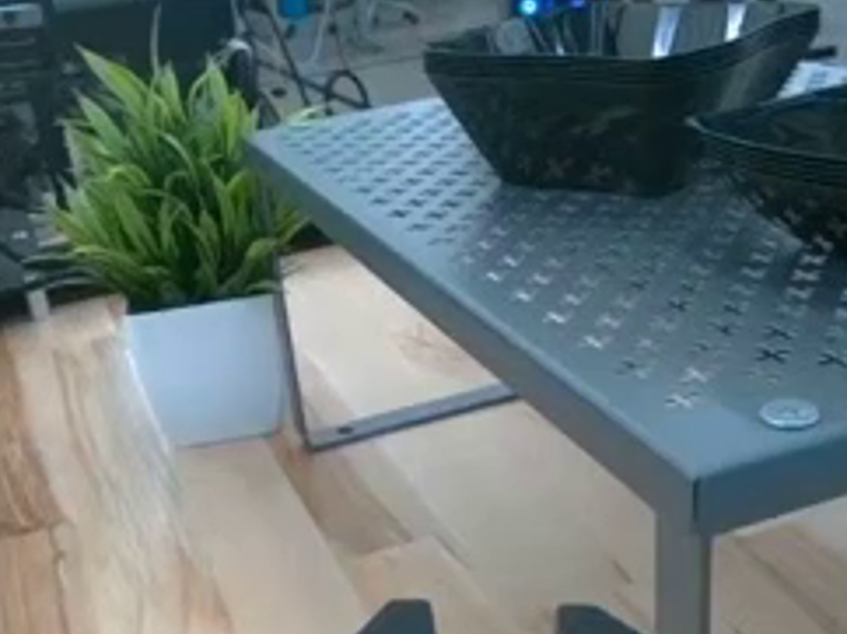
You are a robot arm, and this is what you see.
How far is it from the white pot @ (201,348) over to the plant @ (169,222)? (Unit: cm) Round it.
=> Measured in 3D, the distance from the white pot @ (201,348) to the plant @ (169,222) is 6 centimetres.
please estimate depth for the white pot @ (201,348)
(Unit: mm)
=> The white pot @ (201,348) has a depth from the camera of 487 millimetres.
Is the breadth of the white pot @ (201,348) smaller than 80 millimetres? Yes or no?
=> yes
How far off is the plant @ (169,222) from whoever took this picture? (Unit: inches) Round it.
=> The distance from the camera to the plant @ (169,222) is 18 inches.
